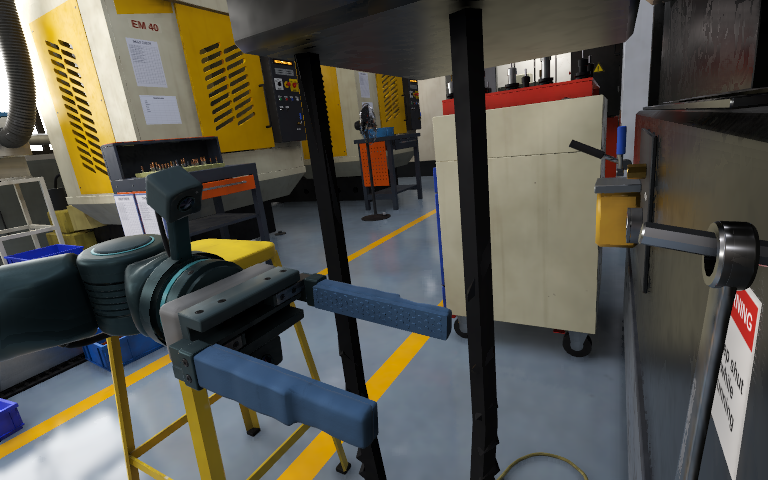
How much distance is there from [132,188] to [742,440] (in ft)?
8.815

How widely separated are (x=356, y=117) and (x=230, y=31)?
6.351ft

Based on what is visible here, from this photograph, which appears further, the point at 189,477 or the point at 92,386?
the point at 92,386

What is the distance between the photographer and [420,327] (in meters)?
0.240

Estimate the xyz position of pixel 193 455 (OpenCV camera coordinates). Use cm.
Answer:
(-56.7, 64.2, 116.5)

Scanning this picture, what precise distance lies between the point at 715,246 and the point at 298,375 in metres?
0.165

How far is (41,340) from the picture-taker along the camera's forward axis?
0.272 metres

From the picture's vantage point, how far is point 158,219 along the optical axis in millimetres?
263

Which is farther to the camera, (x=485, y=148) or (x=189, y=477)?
(x=189, y=477)

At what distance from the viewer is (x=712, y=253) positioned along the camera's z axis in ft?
0.404

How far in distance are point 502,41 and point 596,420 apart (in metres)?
1.138

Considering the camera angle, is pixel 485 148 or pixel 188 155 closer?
pixel 485 148

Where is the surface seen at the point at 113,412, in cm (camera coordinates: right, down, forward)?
(-97.7, 62.3, 141.2)

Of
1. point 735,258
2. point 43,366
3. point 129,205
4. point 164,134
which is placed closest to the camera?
point 735,258

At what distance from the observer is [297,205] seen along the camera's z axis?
5863 mm

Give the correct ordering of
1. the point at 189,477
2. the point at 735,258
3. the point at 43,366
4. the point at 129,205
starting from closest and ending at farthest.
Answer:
the point at 735,258 → the point at 189,477 → the point at 43,366 → the point at 129,205

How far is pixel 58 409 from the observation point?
146.7 centimetres

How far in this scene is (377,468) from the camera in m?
0.456

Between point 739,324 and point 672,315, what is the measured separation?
274 mm

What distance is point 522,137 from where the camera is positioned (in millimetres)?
1282

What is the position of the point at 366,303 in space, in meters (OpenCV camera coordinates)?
(-0.011, 0.041, 0.255)

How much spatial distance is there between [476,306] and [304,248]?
3133mm

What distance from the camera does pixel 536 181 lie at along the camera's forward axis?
4.259ft
